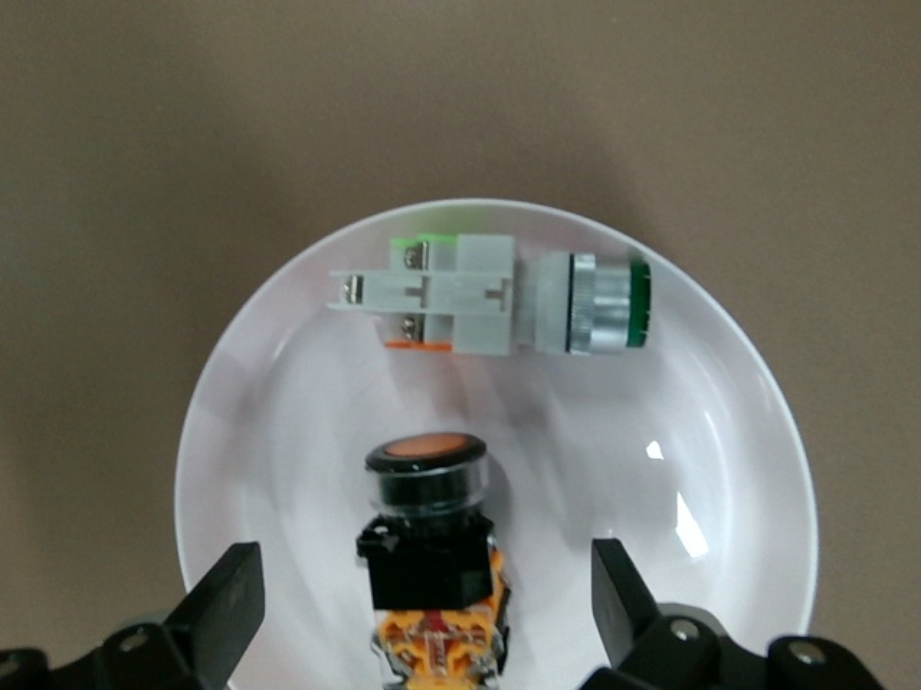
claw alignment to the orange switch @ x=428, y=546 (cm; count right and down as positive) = [0.1, -0.8]
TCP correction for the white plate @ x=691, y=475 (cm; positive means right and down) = [7.7, -2.3]
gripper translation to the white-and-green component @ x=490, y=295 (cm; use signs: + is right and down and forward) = [1.7, -7.5, -1.7]
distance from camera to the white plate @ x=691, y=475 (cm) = 16.1
